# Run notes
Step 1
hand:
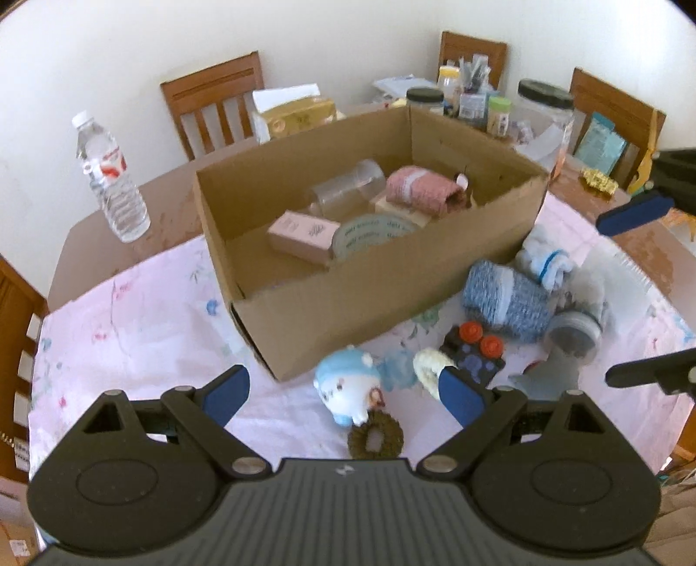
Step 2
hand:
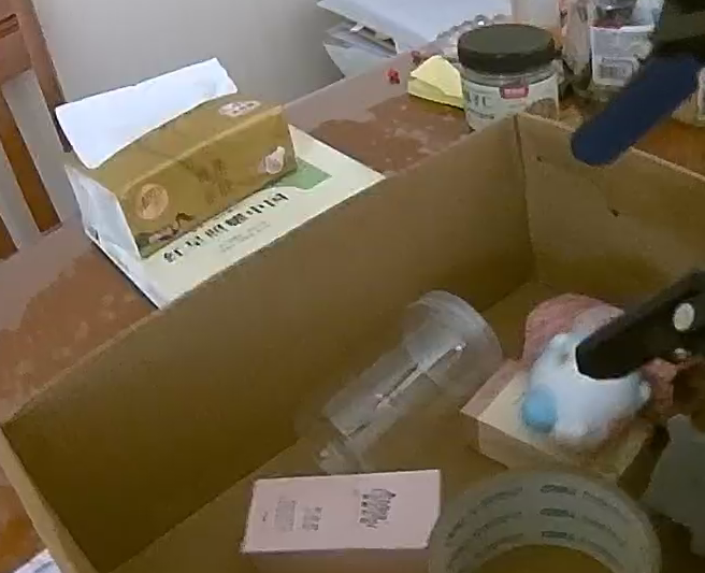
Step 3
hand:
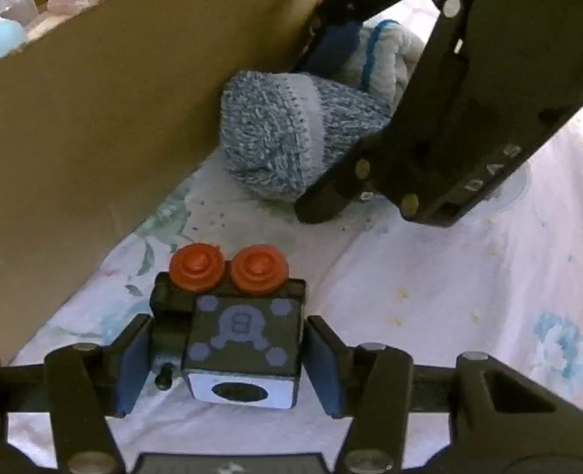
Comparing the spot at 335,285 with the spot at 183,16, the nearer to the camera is the spot at 183,16.
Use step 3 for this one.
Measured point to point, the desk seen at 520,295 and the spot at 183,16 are 17.5 cm apart.
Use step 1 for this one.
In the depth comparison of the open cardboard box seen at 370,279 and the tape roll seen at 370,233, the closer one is the open cardboard box.
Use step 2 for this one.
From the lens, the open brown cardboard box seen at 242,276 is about 32.6 cm away.
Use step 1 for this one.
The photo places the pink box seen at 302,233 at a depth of 32.9 cm.
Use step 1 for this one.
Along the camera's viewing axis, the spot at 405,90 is 107.0 cm out.
